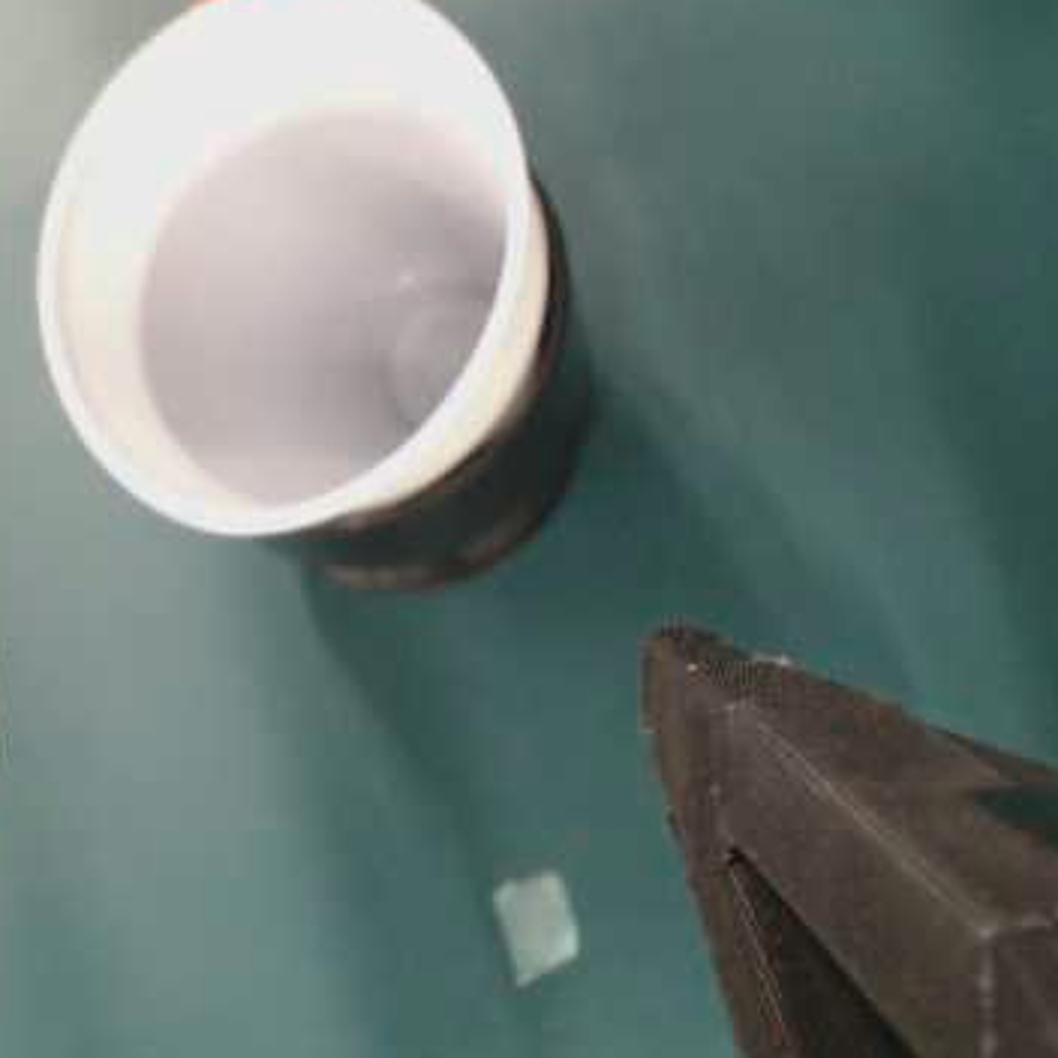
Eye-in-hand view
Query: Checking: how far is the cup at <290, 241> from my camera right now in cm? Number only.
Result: 32.3
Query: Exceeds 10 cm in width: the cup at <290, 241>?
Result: no
